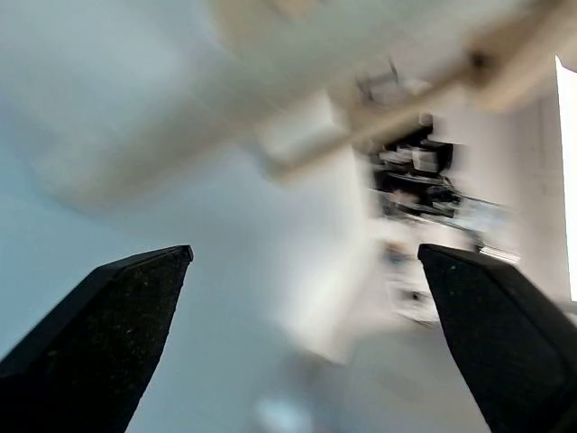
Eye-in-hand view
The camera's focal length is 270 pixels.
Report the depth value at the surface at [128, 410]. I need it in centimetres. I'd say 6.6 cm.
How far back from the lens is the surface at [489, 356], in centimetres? About 6.3 cm from the camera.
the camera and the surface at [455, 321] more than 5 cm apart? yes
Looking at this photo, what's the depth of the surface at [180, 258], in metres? About 0.092 m from the camera.
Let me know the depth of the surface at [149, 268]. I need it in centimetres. It's roughly 7.5 cm from the lens.
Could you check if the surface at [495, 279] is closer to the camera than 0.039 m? no
